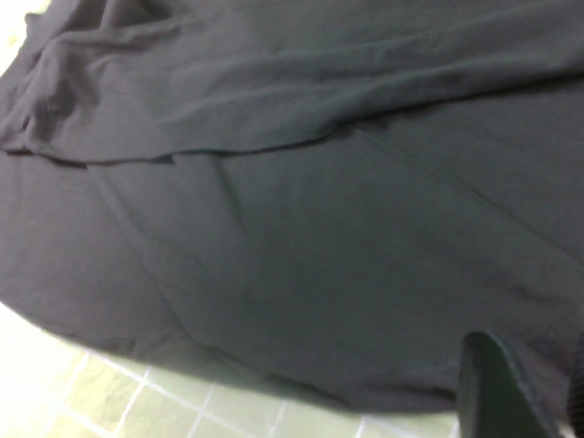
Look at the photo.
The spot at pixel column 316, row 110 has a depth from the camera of 404 mm.
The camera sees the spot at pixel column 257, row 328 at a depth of 360 mm.
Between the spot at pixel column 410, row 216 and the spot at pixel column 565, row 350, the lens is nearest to the spot at pixel column 565, row 350.
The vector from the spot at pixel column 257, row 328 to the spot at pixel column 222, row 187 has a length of 111 mm.
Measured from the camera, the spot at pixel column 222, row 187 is 411 mm away.
